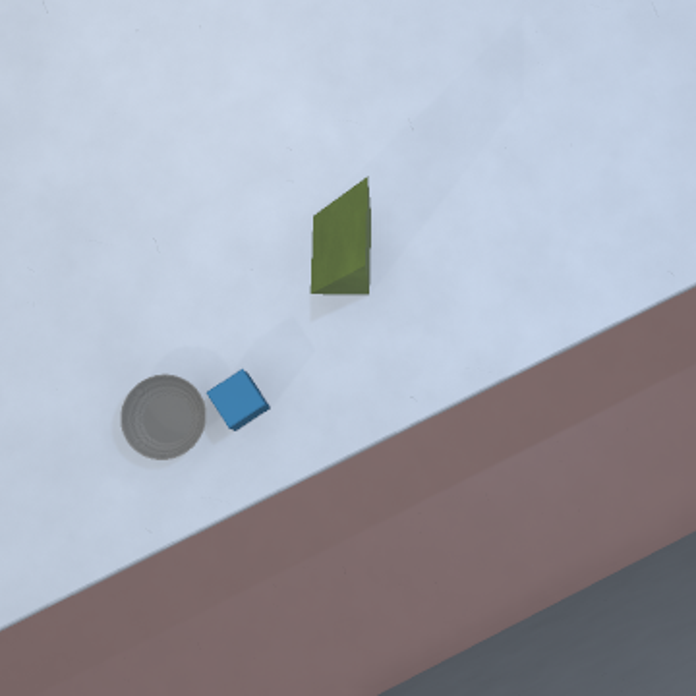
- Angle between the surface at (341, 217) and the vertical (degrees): 26°
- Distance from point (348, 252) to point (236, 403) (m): 0.177 metres
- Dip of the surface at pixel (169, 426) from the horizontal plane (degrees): 0°
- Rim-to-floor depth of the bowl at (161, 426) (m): 0.019 metres
